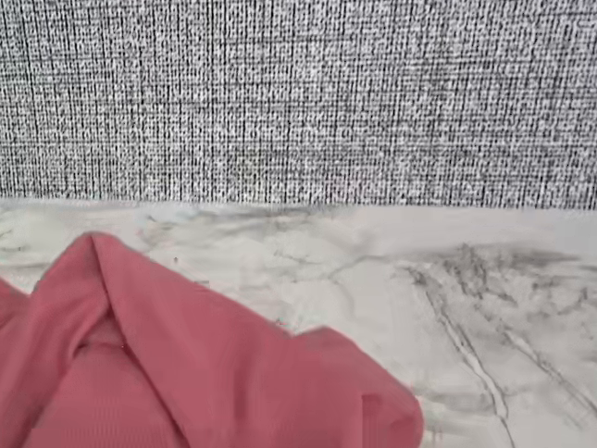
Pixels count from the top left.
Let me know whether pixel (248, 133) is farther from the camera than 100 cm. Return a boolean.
False
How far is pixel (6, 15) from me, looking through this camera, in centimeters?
Pixel (6, 15) sits about 46.4 cm away.
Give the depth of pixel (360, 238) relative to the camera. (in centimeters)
46.2 cm.
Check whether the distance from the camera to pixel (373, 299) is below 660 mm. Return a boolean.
True
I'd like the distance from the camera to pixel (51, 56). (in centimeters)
Close to 48.1 cm.
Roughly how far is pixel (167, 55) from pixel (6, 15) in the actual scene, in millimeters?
Around 137 mm, point to point.
